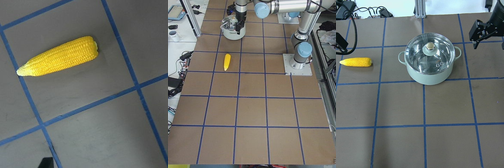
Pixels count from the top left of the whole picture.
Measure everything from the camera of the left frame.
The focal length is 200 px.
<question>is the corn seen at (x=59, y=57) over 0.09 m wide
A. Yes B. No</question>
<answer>B</answer>
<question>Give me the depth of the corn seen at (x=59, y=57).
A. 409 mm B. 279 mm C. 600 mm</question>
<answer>A</answer>
